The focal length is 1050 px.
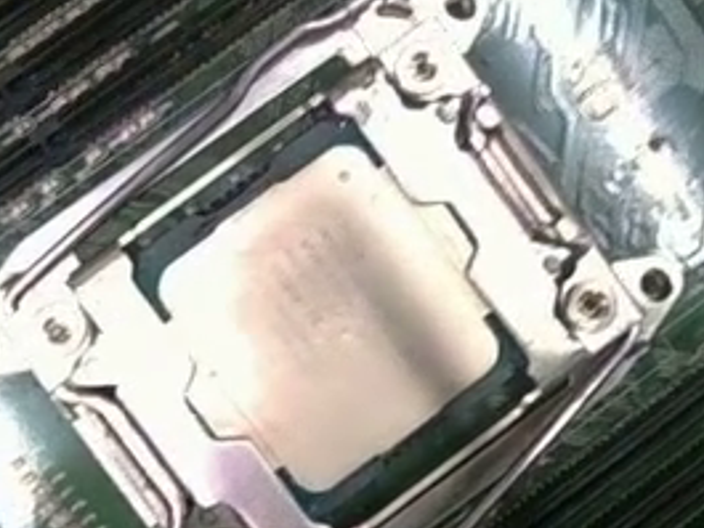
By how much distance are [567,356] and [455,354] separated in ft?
0.061

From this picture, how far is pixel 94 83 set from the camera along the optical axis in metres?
0.166

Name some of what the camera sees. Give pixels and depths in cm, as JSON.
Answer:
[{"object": "cpu", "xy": [330, 303], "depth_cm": 16.3}, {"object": "metal-framed socket", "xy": [237, 524], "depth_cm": 16.7}]

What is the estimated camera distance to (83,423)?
0.163m

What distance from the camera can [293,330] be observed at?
163 millimetres

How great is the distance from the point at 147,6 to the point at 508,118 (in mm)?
61

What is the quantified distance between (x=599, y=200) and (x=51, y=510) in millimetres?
103

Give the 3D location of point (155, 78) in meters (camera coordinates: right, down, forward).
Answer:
(-0.031, -0.030, 0.167)

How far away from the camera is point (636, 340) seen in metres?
0.176

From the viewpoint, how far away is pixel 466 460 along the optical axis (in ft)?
0.557

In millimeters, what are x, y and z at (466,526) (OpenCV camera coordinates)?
(19, 43, 173)

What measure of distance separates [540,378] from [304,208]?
0.154ft

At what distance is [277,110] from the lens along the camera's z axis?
0.547 feet

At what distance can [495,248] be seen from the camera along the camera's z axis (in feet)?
0.550

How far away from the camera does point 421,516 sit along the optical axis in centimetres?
17.0
